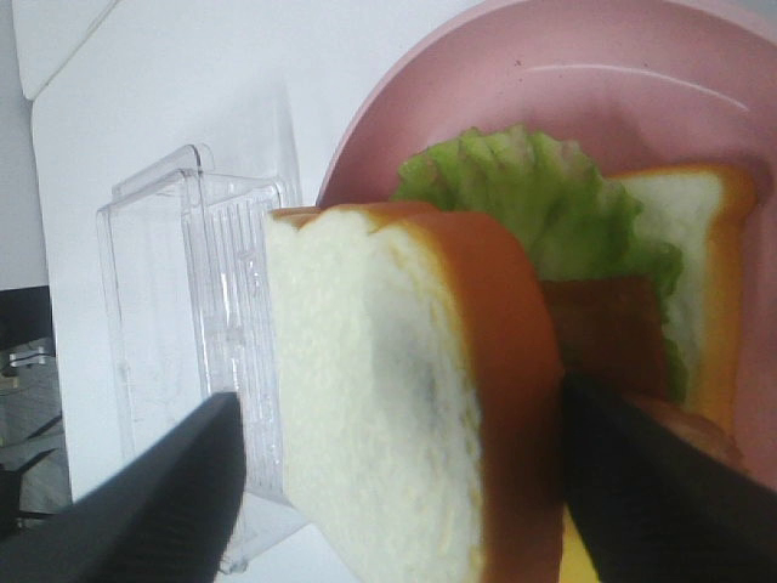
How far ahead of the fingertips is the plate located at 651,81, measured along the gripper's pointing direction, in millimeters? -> 62
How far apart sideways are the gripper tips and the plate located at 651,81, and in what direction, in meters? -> right: 0.069
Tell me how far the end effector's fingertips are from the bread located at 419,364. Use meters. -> 0.017
